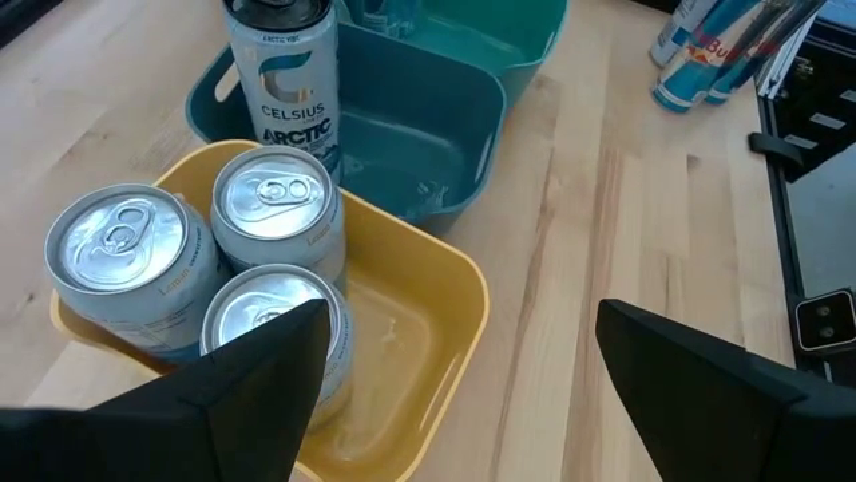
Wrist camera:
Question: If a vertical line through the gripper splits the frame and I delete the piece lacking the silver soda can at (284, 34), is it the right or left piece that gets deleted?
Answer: right

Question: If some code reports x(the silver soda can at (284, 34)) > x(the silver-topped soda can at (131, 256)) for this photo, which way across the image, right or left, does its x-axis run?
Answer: right

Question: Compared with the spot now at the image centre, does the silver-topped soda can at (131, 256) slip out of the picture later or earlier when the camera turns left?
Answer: later

